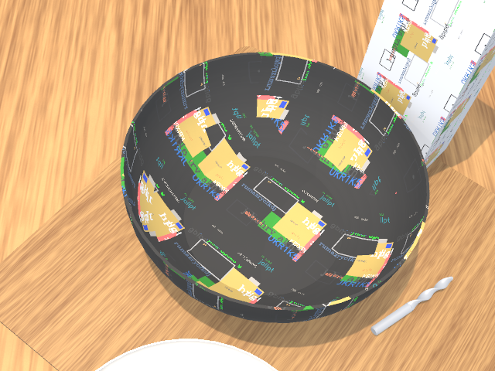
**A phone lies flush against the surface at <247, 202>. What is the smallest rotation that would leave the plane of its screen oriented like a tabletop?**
Approximately 0 degrees

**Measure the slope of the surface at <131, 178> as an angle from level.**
Approximately 75 degrees

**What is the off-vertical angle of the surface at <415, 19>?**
Approximately 0 degrees

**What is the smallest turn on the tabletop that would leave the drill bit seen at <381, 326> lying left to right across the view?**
Approximately 35 degrees

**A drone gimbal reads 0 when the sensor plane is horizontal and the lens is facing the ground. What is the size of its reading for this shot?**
Approximately 34 degrees

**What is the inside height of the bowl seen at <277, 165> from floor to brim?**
Approximately 3.1 inches

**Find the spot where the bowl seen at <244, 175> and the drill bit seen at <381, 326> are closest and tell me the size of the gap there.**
Approximately 1.3 inches

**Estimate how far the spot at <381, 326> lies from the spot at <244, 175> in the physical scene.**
Approximately 6.5 inches

